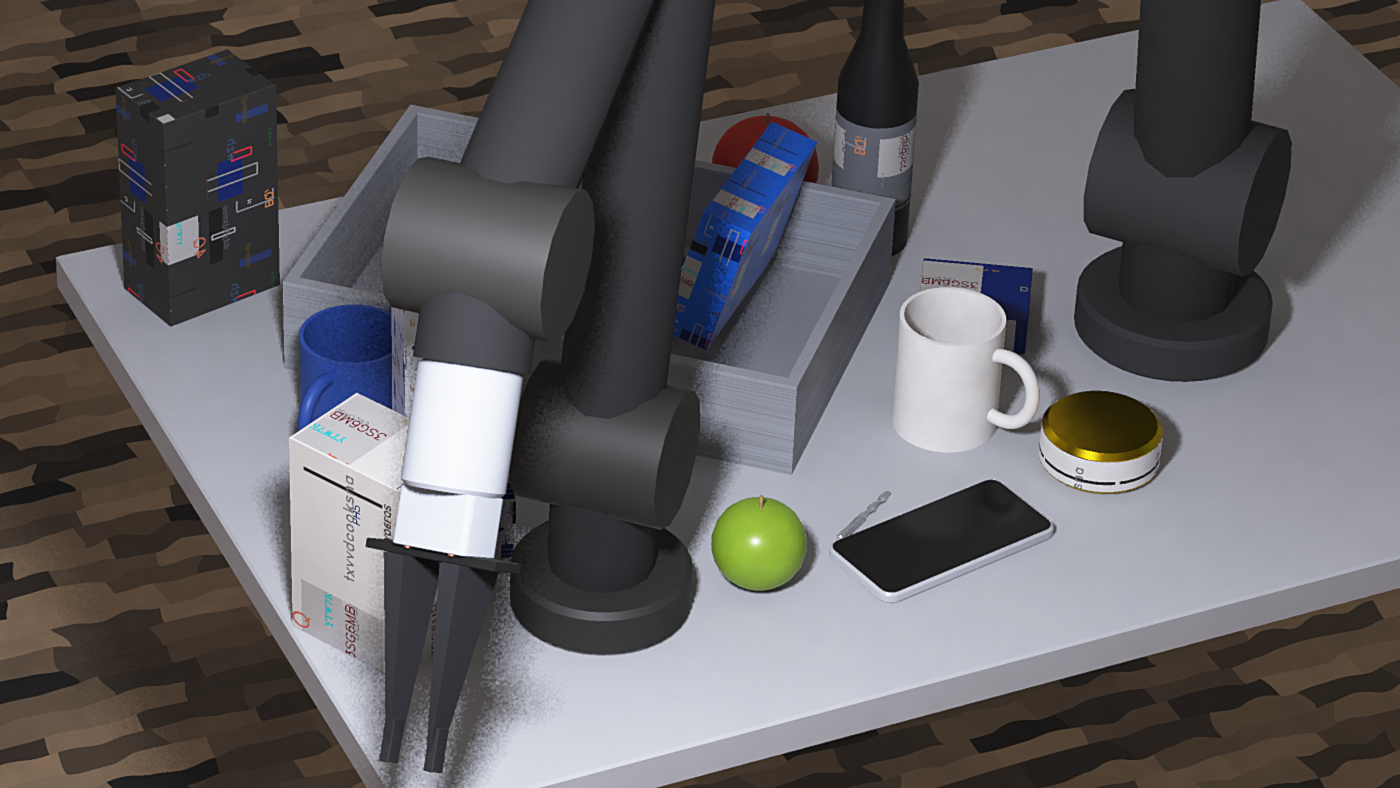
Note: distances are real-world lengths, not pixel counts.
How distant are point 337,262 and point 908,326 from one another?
432 millimetres

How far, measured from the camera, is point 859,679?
2.939 metres

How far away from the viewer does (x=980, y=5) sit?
497.6 centimetres

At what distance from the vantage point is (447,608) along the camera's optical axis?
8.646 feet

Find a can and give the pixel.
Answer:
(1100, 442)

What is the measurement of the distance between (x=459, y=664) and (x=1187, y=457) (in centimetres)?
71.6

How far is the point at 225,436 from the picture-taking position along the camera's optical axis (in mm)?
3139

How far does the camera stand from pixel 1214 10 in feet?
10.078

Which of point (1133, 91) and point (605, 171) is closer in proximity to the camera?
point (605, 171)

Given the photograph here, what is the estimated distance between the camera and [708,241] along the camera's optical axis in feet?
10.260

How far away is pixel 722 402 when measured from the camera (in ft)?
10.201

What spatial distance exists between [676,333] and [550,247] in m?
0.567

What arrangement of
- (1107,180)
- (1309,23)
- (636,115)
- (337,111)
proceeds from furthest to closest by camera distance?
(337,111), (1309,23), (1107,180), (636,115)

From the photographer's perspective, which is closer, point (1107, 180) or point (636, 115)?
point (636, 115)

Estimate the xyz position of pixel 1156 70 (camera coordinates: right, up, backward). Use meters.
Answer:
(0.319, 0.226, -3.122)

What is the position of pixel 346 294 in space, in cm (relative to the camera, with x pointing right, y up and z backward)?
(-25.0, 7.0, -315.8)

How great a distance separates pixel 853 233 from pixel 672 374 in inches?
10.21

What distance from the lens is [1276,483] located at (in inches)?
123.58
